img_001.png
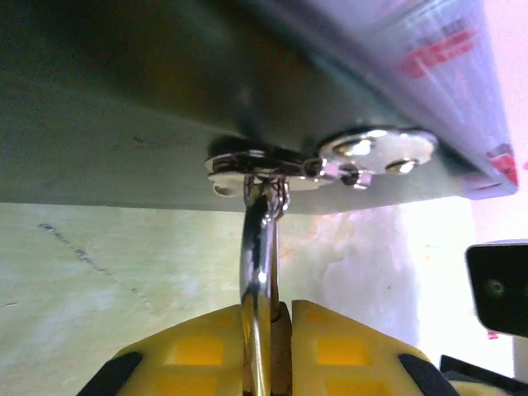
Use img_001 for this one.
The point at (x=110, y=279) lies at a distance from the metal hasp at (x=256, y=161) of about 60 millimeters.
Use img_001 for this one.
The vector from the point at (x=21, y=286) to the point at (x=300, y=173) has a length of 72 millimeters.
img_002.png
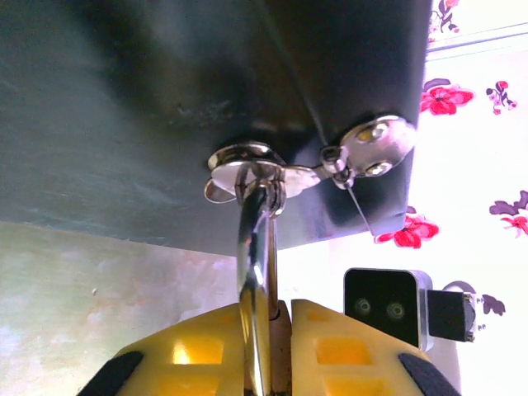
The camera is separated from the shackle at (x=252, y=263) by 62 millimeters.
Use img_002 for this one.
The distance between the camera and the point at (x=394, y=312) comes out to 166 millimeters.
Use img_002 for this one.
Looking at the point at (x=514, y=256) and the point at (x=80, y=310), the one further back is the point at (x=514, y=256).
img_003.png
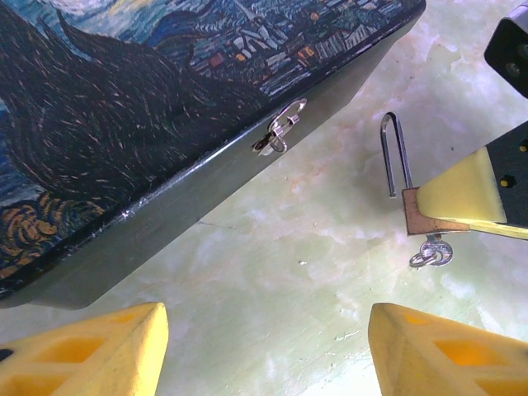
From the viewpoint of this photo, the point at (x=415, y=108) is 268 millimeters away.
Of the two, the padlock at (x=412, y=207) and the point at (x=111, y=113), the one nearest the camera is the point at (x=111, y=113).
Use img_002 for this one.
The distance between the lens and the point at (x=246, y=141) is 64 millimeters.
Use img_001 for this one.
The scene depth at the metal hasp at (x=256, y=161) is 66 millimeters.
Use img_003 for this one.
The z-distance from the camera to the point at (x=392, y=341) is 78 millimeters.
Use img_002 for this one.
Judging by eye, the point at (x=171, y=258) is 176 millimeters from the camera.
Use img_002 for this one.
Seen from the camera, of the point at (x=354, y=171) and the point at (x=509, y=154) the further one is the point at (x=509, y=154).
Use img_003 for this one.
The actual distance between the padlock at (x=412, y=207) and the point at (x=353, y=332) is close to 80 millimeters.
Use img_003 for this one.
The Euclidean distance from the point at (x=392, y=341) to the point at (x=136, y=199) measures 82 millimeters.
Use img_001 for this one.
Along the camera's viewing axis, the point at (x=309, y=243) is 170 millimeters out.
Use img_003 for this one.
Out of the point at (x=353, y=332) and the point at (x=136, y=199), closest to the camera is the point at (x=136, y=199).
